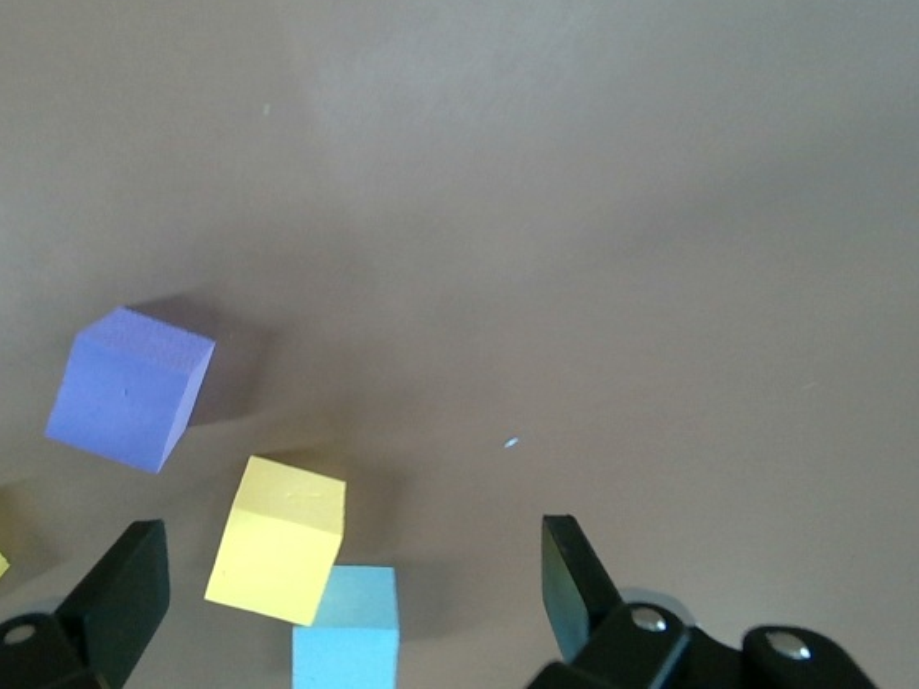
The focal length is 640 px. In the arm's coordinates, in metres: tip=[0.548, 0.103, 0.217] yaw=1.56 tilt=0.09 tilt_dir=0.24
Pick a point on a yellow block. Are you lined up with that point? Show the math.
Yellow block: at (278, 541)
Going straight down, the gripper lands at: (365, 322)
Error right in the picture ≈ -0.049 m
Error up in the picture ≈ -0.109 m
Picture right, in the arm's axes = (cos(yaw), sin(yaw)) = (cos(1.56), sin(1.56)) = (0.011, 1.000)
Picture up, in the arm's axes = (-sin(yaw), cos(yaw)) = (-1.000, 0.011)
Move = error right * picture right + error up * picture up = -0.049 * (0.011, 1.000) + (-0.109) * (-1.000, 0.011) = (0.108, -0.050) m
New position = tip + move = (0.548, 0.103) + (0.108, -0.050) = (0.656, 0.053) m
Distance to move = sqrt(0.108^2 + (-0.050)^2) = 0.119 m
Lined up (within 0.02 m)? 0.119 >= 0.02, so no
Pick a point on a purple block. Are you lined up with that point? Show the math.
Purple block: at (129, 387)
Going straight down, the gripper lands at: (365, 322)
Error right in the picture ≈ -0.120 m
Error up in the picture ≈ -0.017 m
Picture right, in the arm's axes = (cos(yaw), sin(yaw)) = (cos(1.56), sin(1.56)) = (0.011, 1.000)
Picture up, in the arm's axes = (-sin(yaw), cos(yaw)) = (-1.000, 0.011)
Move = error right * picture right + error up * picture up = -0.120 * (0.011, 1.000) + (-0.017) * (-1.000, 0.011) = (0.016, -0.120) m
New position = tip + move = (0.548, 0.103) + (0.016, -0.120) = (0.564, -0.017) m
Distance to move = sqrt(0.016^2 + (-0.120)^2) = 0.121 m
Lined up (within 0.02 m)? 0.121 >= 0.02, so no
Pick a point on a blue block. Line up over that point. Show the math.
Blue block: at (347, 625)
Going straight down, the gripper lands at: (365, 322)
Error right in the picture ≈ -0.014 m
Error up in the picture ≈ -0.170 m
Picture right, in the arm's axes = (cos(yaw), sin(yaw)) = (cos(1.56), sin(1.56)) = (0.011, 1.000)
Picture up, in the arm's axes = (-sin(yaw), cos(yaw)) = (-1.000, 0.011)
Move = error right * picture right + error up * picture up = -0.014 * (0.011, 1.000) + (-0.170) * (-1.000, 0.011) = (0.170, -0.016) m
New position = tip + move = (0.548, 0.103) + (0.170, -0.016) = (0.718, 0.087) m
Distance to move = sqrt(0.170^2 + (-0.016)^2) = 0.171 m
Lined up to begin with (within 0.02 m)? 0.171 >= 0.02, so no
